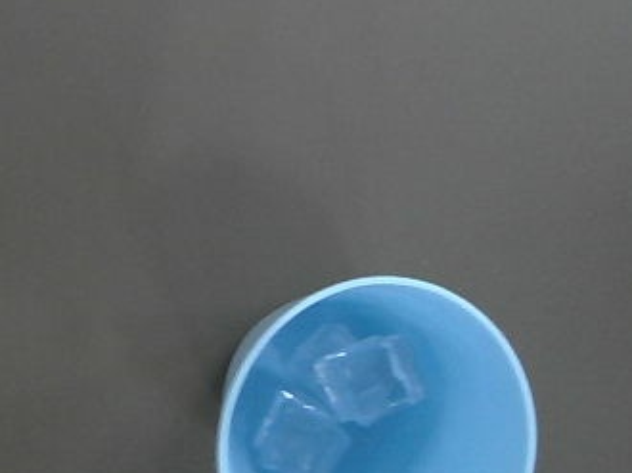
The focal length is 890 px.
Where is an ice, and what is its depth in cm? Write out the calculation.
Position in the image: (368, 378)
Opposite edges: (326, 400), (413, 361)
Apparent size = sqrt((413 - 326)^2 + (400 - 361)^2) = 95 px
Actual size ≈ 3.1 cm
Distance from the camera = focal length * actual size / apparent size = 890 * 3.1 / 95 = 29.0 cm
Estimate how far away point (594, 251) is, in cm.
31.2
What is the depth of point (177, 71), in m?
0.297
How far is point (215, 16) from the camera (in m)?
0.301
